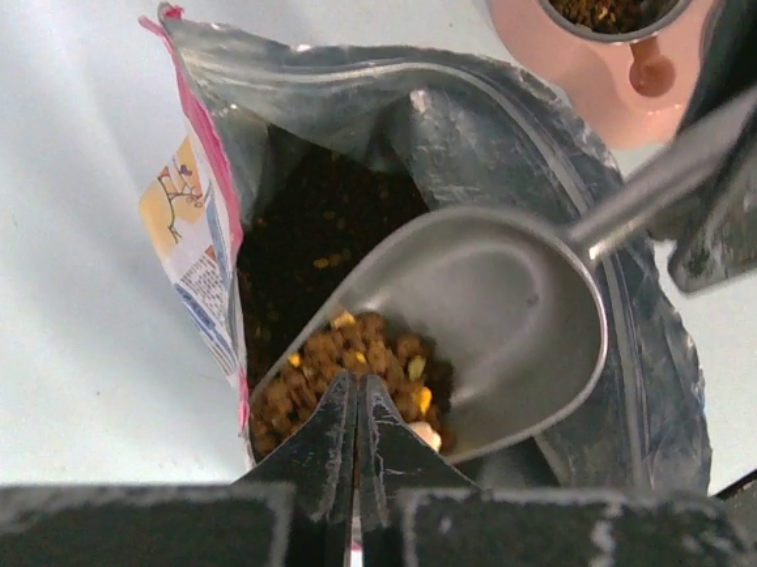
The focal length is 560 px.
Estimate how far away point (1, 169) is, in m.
0.49
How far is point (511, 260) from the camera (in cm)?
18.0
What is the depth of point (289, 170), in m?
0.35
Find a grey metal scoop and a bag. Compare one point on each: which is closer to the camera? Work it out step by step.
Grey metal scoop: pixel (475, 280), depth ≈ 18.7 cm
Bag: pixel (433, 114), depth ≈ 22.5 cm
Depths: 18.7 < 22.5
Answer: grey metal scoop
